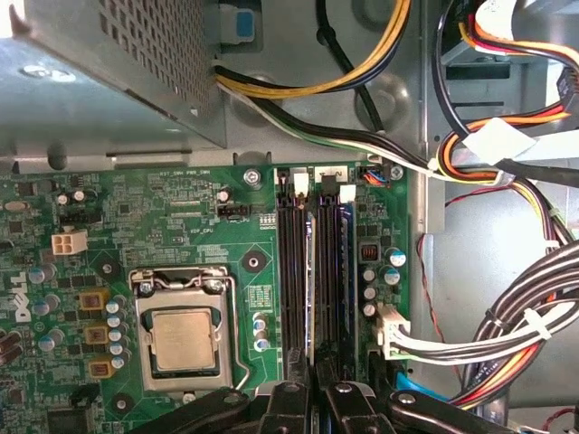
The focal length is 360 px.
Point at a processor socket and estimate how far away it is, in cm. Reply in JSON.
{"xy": [183, 337], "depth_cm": 18.3}
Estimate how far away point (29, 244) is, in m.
0.181
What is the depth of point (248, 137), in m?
0.188
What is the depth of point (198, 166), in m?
0.179
